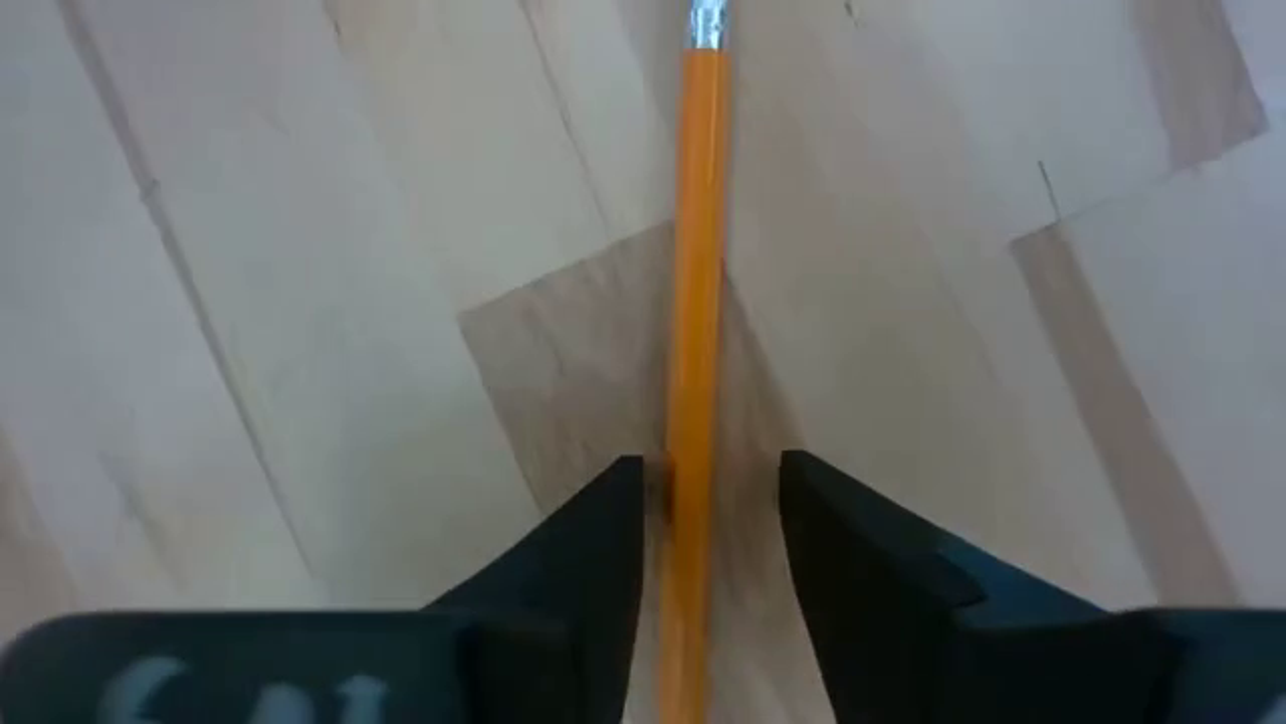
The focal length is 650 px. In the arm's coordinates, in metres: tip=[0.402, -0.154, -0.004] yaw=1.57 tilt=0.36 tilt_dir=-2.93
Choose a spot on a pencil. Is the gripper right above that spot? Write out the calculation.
Pencil: pixel (694, 342)
Where the gripper would land: (709, 481)
Error right in the image ~ -0.002 m
Error up in the image ~ 0.023 m
Image right, in the arm's axes = (cos(yaw), sin(yaw)) = (cos(1.57), sin(1.57)) = (0.001, 1.000)
Image up, in the arm's axes = (-sin(yaw), cos(yaw)) = (-1.000, 0.001)
Move = error right * image right + error up * image up = -0.002 * (0.001, 1.000) + 0.023 * (-1.000, 0.001) = (-0.023, -0.002) m
Goal = tip + move = (0.402, -0.154) + (-0.023, -0.002) = (0.379, -0.156) m
Distance to move = sqrt((-0.023)**2 + (-0.002)**2) = 0.023 m
Lined up (within 0.02 m)? 0.023 >= 0.02, so no
